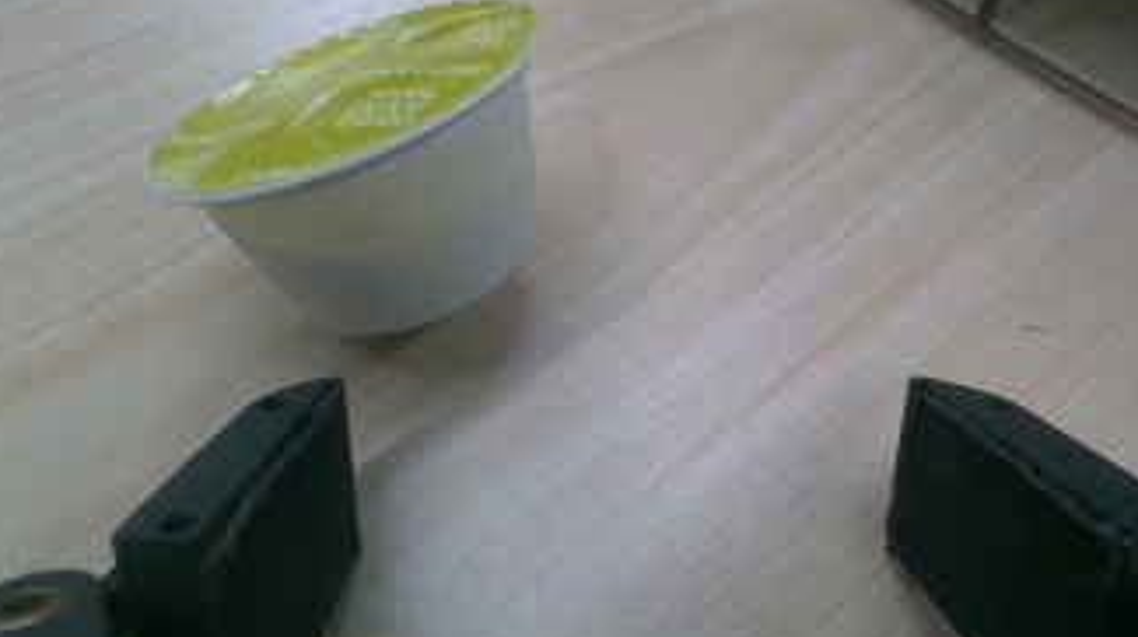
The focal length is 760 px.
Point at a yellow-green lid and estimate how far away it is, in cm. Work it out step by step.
Position in the image: (376, 85)
Endpoints: (153, 176), (536, 23)
Span in the image = √((536 - 153)² + (176 - 23)²) = 412 px
Physical span ≈ 5.2 cm
Distance from the camera = focal length · physical span / span in the image = 760 · 5.2 / 412 = 9.6 cm
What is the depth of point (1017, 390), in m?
0.119
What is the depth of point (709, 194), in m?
0.138
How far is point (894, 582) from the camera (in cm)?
10.4
